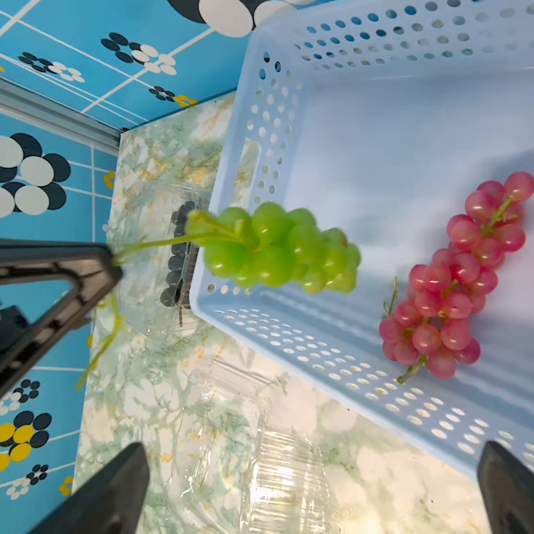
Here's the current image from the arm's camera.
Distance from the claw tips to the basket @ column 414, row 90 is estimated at 28.9 centimetres.
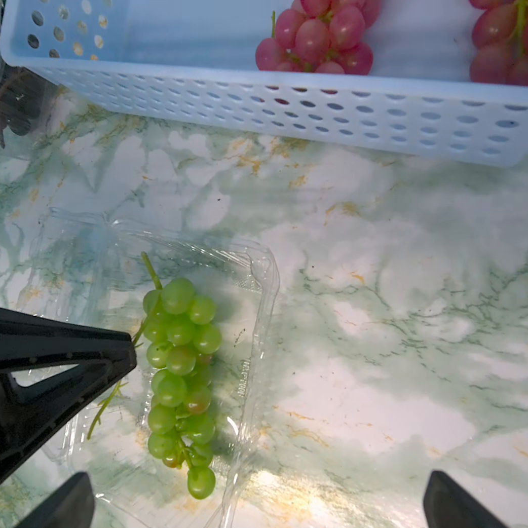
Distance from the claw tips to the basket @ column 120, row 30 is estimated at 35.4 centimetres.
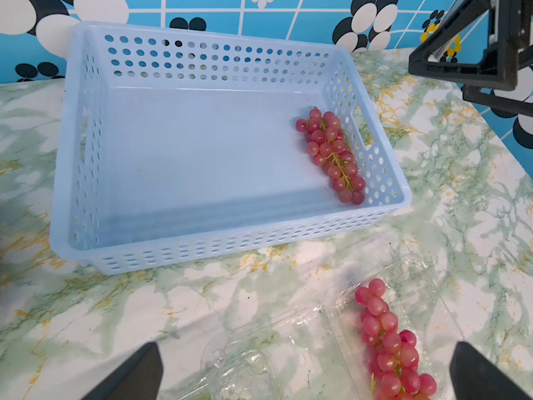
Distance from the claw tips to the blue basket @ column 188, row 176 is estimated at 30.8 centimetres.
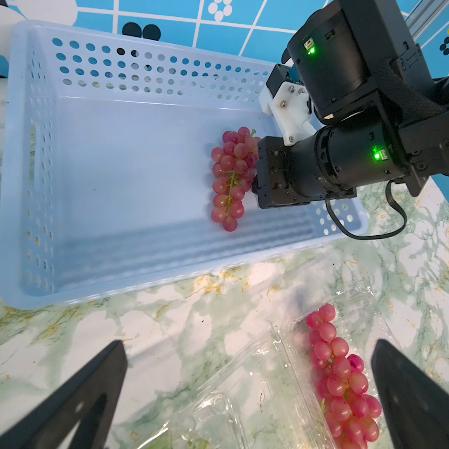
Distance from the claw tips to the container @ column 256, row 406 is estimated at 21.3 centimetres.
